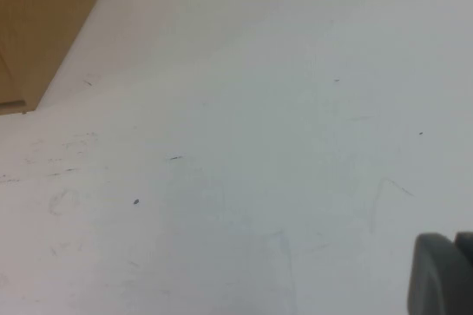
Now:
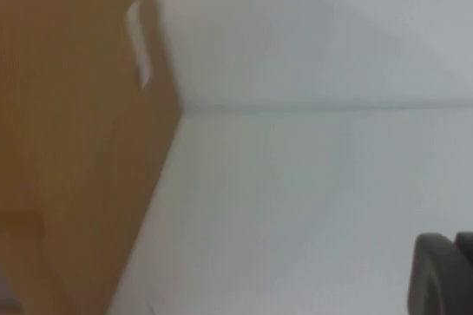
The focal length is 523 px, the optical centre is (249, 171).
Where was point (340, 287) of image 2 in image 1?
[263, 34]
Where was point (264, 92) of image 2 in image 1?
out of view
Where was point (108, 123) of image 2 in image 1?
out of view
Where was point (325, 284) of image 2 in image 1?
[248, 35]
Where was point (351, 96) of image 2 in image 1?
out of view
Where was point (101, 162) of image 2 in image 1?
out of view
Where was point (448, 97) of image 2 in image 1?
out of view
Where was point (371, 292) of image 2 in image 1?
[291, 31]
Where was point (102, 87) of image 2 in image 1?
out of view
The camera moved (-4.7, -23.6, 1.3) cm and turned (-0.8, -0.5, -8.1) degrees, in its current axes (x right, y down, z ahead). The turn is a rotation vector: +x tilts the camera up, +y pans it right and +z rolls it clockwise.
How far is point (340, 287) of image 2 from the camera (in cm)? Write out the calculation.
Same point in image 1: (263, 34)
Lens distortion: small
With the camera's turn undone = (263, 34) rotated by (0.8, 0.5, 8.1) degrees = (287, 30)
Shift in y = 30 − 287 = -257 px
Pixels from centre = 30 − 171 = -141 px
Depth = (focal length × move down − pixels from centre × move ahead) ÷ shift = (523 × (-23.6) − (-141) × 1.3) ÷ (-257) = (-12342.8 − (-183.3)) ÷ (-257) = -12159.5 ÷ (-257) = 47.3 cm
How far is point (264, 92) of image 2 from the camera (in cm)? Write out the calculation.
Same point in image 1: out of view, so can't triangulate
Estimated depth ≈ 65.8 cm
